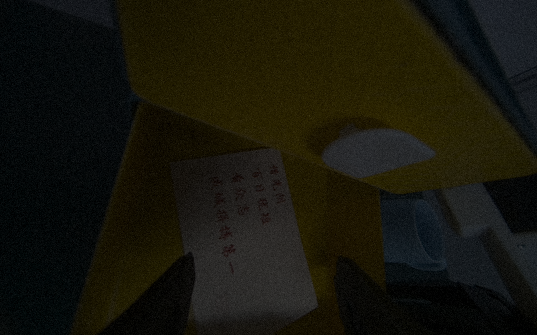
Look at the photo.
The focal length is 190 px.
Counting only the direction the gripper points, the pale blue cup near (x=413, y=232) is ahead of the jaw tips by 14.2 cm.
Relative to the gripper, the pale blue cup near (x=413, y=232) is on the right.
